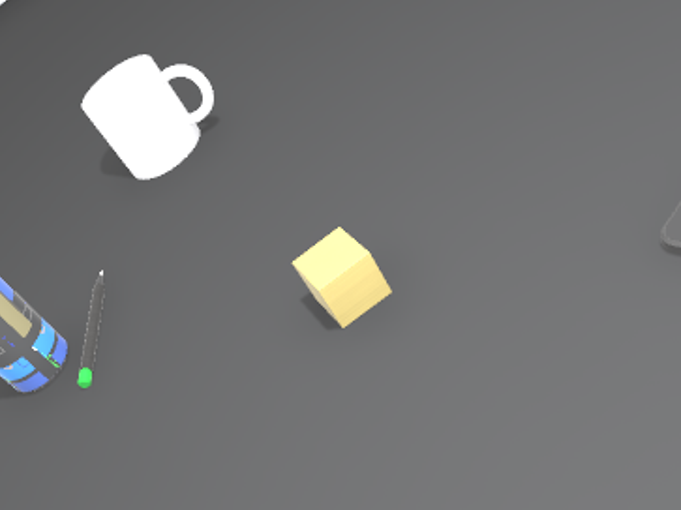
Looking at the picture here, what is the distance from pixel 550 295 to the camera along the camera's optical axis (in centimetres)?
40.3

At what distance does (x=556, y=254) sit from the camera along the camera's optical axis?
1.380ft

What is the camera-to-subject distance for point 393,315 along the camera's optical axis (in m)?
0.43

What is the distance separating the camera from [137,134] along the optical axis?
64.3 centimetres

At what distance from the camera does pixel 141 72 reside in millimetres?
681

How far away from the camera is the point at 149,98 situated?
0.64 m

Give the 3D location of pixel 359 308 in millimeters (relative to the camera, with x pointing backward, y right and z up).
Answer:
(-442, 10, -31)

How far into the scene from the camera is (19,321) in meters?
0.50

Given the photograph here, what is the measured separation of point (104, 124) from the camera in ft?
2.09

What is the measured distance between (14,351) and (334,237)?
0.24m

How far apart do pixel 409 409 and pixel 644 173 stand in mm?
178

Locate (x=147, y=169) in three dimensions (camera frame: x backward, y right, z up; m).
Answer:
(-0.669, -0.177, 0.079)

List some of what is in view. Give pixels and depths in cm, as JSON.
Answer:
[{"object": "mug", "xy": [147, 115], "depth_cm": 63.8}, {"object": "cube", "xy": [342, 276], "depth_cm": 42.5}, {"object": "pen", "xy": [92, 334], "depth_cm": 53.2}]

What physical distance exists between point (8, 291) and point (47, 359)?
5.9 centimetres
